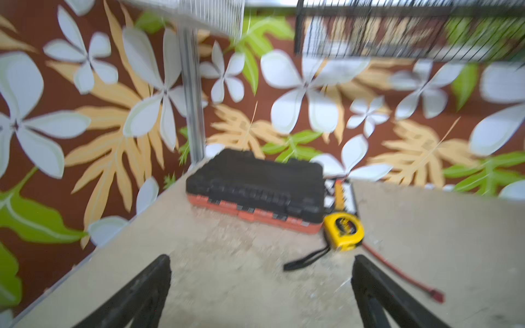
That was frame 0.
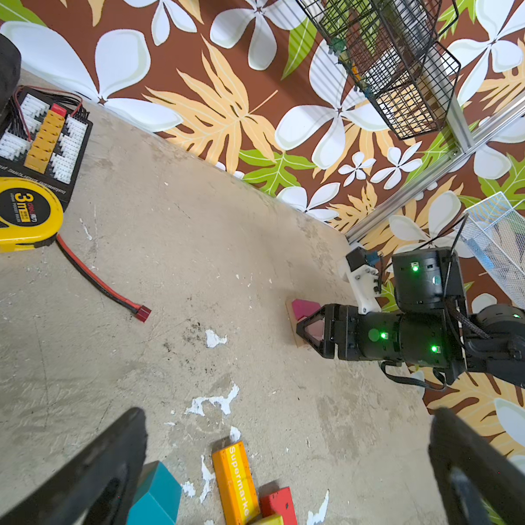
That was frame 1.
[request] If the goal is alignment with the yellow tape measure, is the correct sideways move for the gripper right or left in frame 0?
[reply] right
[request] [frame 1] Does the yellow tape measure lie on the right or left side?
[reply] left
